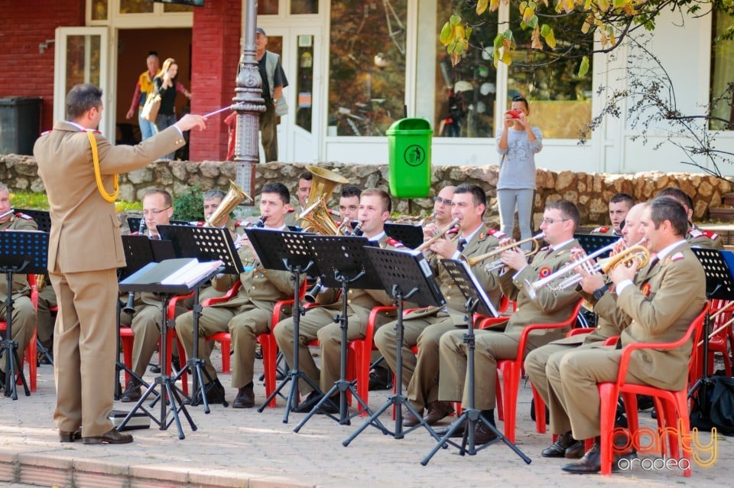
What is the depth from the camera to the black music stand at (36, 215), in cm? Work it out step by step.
Edge pixels: (15, 211), (49, 213)
Real span across the line of sight ≈ 31.9 cm
Apparent span = sqrt((49 - 15)^2 + (213 - 211)^2) = 34 px
Focal length ≈ 1750 px
Distance = focal length * real span / apparent span = 1750 * 31.9 / 34 = 1641.9 cm
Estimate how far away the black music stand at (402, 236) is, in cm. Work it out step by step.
Edge pixels: (385, 233), (424, 236)
Real span across the line of sight ≈ 32.2 cm
Apparent span = sqrt((424 - 385)^2 + (236 - 233)^2) = 39 px
Distance = focal length * real span / apparent span = 1750 * 32.2 / 39 = 1444.9 cm
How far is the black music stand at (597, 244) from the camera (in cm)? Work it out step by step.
Edge pixels: (574, 234), (619, 240)
Real span across the line of sight ≈ 33.9 cm
Apparent span = sqrt((619 - 574)^2 + (240 - 234)^2) = 45 px
Distance = focal length * real span / apparent span = 1750 * 33.9 / 45 = 1318.3 cm
